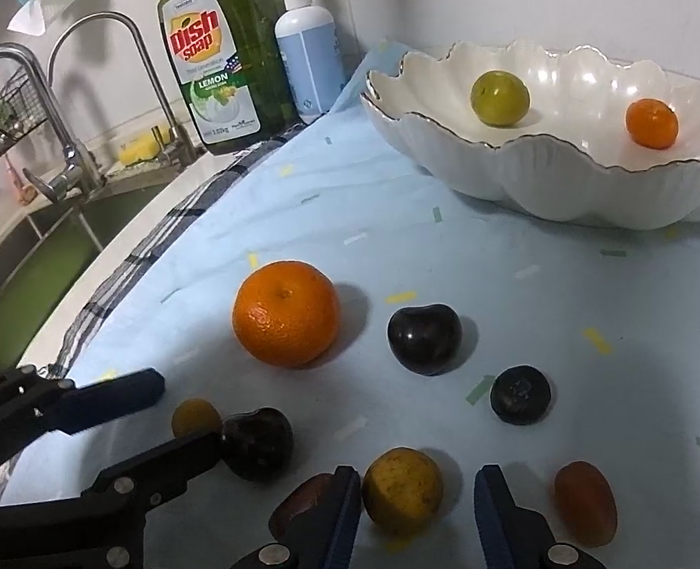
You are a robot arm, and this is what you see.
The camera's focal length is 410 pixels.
Camera-to-mottled yellow fruit at (403, 491) range, in millimeters? Leave out the unit.
107
Compute the depth of the spot at pixel (527, 207) in camera coordinates. Use millimeters. Leave out the unit.
192
Which is closer to the camera if you compare the spot at pixel (309, 27) and the orange at (285, 314)?
orange at (285, 314)
If you stretched a string from the orange at (285, 314) straight to the scalloped white bowl at (571, 201), how long would it be, in millimeters? Leave out the unit.
135
Can you measure the spot at pixel (153, 162) to the mottled yellow fruit at (403, 491), in millimeters? Leave out the unit.
594
Seen from the camera, which is farther off, the spot at pixel (589, 164) or the scalloped white bowl at (571, 201)?
scalloped white bowl at (571, 201)
What's the depth to the spot at pixel (153, 162), in millimeters? Leave out the unit.
548
